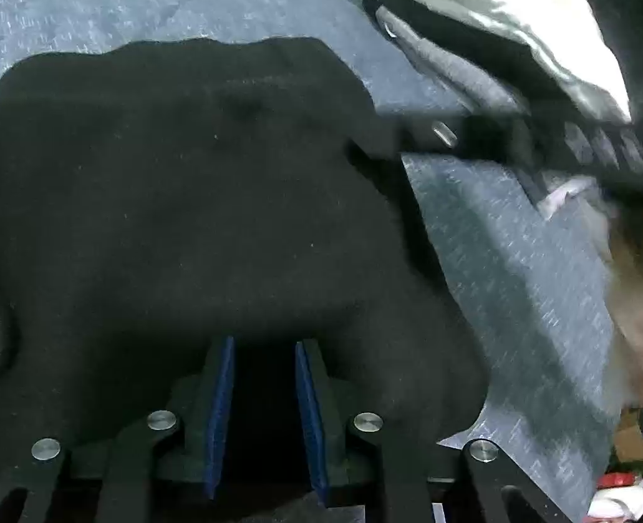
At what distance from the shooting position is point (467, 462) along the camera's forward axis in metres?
0.070

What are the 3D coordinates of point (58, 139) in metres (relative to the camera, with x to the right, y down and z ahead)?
(-0.099, -0.047, 0.117)

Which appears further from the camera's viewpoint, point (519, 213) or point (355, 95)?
point (519, 213)

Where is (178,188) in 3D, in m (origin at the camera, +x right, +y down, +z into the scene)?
(-0.052, -0.026, 0.132)

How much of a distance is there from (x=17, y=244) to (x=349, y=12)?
0.470m

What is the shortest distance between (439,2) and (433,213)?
0.823ft

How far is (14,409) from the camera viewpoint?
0.297ft

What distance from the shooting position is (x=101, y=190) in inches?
4.69

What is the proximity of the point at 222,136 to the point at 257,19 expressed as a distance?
266 mm

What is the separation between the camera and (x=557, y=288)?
32.2 cm

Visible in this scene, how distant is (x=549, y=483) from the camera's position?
0.699ft

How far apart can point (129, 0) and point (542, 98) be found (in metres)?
0.402

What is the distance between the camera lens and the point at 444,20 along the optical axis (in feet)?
1.142

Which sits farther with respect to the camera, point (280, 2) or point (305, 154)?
point (280, 2)

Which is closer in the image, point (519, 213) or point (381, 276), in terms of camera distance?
point (381, 276)

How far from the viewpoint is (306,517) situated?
14.3 centimetres

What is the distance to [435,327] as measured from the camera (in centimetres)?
16.6
